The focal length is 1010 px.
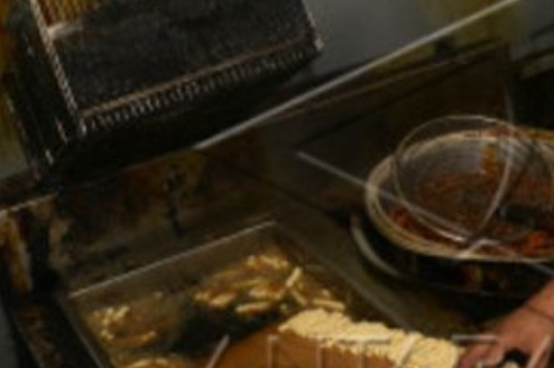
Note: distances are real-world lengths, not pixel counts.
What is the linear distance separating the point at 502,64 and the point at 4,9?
1.67 metres

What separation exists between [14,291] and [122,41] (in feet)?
2.72

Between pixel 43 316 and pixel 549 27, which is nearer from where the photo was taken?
pixel 43 316

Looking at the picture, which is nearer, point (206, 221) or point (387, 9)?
point (206, 221)

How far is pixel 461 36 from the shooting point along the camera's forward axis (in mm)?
3848

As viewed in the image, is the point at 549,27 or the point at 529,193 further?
the point at 549,27

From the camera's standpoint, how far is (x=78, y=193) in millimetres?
2972

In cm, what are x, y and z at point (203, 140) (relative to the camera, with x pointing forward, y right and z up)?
(308, -22, 13)

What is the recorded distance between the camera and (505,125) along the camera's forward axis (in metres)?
3.15

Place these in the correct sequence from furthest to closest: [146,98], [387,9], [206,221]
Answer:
[387,9], [206,221], [146,98]

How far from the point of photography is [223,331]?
2.72 m

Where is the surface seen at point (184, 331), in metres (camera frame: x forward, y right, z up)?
(2.74, -0.24, -0.40)

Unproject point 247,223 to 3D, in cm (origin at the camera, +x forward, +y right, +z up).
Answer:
(306, -9, -12)

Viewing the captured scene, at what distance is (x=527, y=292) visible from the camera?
97.5 inches

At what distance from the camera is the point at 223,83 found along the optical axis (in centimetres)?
266

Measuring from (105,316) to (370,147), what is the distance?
1064mm

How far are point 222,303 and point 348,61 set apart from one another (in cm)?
120

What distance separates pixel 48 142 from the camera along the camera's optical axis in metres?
2.85

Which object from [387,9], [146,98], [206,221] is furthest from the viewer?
[387,9]

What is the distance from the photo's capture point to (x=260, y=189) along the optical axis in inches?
124

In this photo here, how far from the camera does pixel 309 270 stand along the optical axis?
2.82 meters

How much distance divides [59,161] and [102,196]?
0.21 m

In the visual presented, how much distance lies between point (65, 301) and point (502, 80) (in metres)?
1.71
